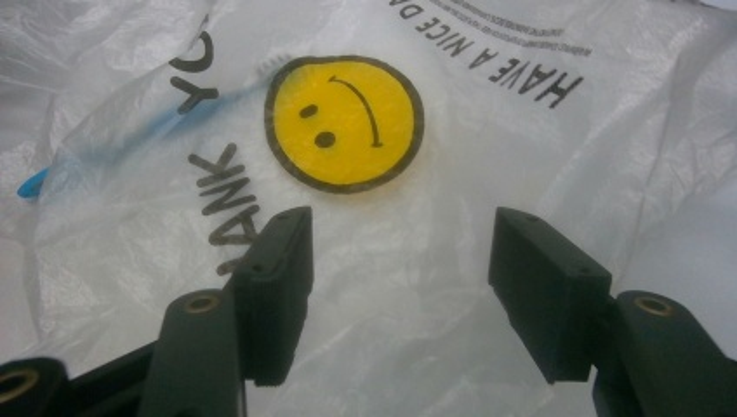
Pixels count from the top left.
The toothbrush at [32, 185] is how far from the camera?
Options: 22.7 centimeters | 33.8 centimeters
22.7 centimeters

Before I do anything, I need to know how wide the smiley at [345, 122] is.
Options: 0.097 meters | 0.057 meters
0.097 meters

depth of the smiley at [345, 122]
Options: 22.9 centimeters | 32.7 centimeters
22.9 centimeters

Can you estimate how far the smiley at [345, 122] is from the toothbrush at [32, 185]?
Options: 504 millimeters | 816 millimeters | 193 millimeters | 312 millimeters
193 millimeters

